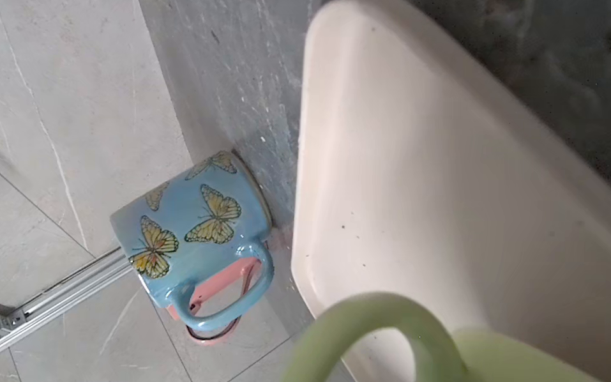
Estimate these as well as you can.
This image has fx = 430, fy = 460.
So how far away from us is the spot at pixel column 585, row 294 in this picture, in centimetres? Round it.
11 cm

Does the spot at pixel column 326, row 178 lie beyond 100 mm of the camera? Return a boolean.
true

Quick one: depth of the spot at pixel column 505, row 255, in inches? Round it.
5 in

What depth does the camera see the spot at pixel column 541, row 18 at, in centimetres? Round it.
9 cm

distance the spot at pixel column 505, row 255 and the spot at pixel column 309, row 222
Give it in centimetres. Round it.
14 cm

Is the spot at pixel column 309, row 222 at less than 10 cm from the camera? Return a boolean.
false

